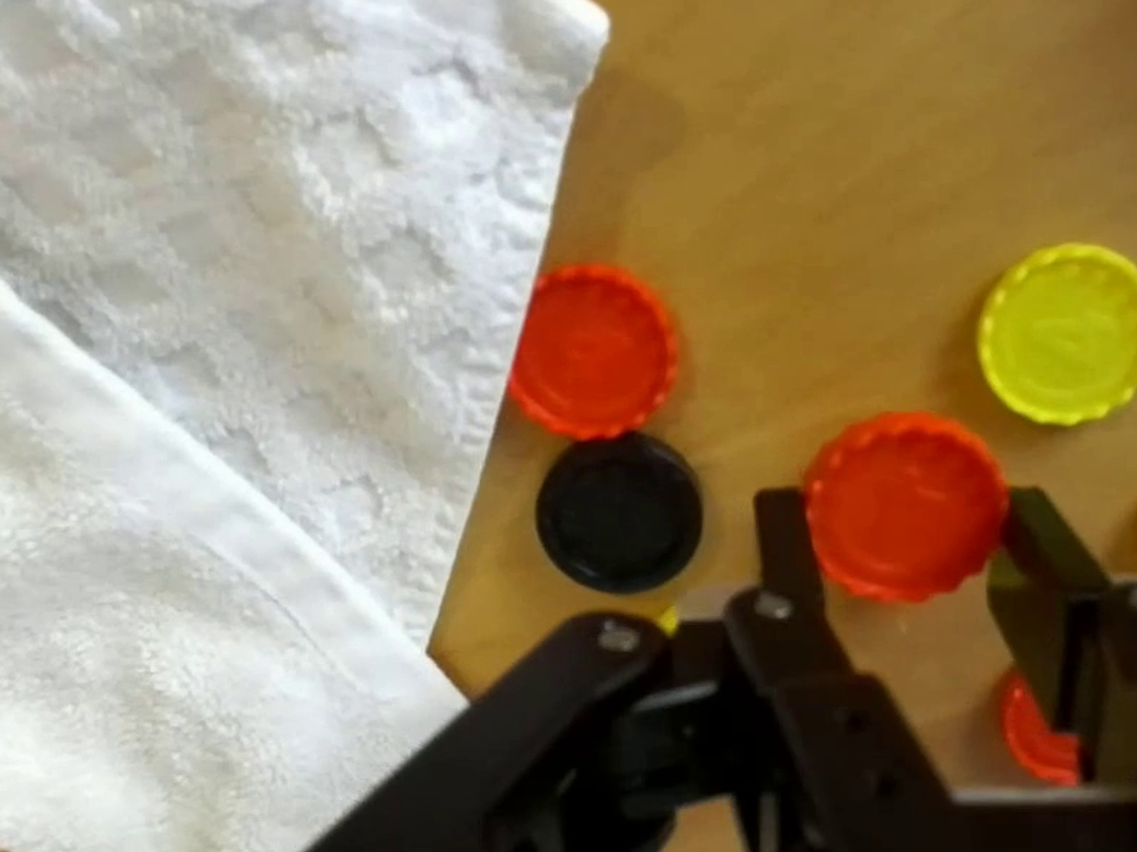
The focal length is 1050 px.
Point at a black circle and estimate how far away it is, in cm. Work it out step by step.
Pixel: (617, 496)
Edge pixels: (538, 530), (701, 500)
Apparent size = sqrt((701 - 538)^2 + (530 - 500)^2) = 166 px
Real size ≈ 3.1 cm
Distance from the camera = focal length * real size / apparent size = 1050 * 3.1 / 166 = 19.6 cm
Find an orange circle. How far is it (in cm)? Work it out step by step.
Pixel: (598, 345)
Edge pixels: (575, 439), (622, 270)
Apparent size = sqrt((622 - 575)^2 + (439 - 270)^2) = 175 px
Real size ≈ 3.2 cm
Distance from the camera = focal length * real size / apparent size = 1050 * 3.2 / 175 = 19.2 cm
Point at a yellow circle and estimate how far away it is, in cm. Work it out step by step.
Pixel: (1071, 319)
Edge pixels: (1070, 244), (1070, 423)
Apparent size = 423 - 244 = 179 px
Real size ≈ 3.2 cm
Distance from the camera = focal length * real size / apparent size = 1050 * 3.2 / 179 = 18.8 cm
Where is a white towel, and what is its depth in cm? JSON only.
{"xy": [227, 104], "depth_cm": 15.3}
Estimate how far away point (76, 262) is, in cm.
17.6
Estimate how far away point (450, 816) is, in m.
0.092
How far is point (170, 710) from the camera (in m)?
0.206
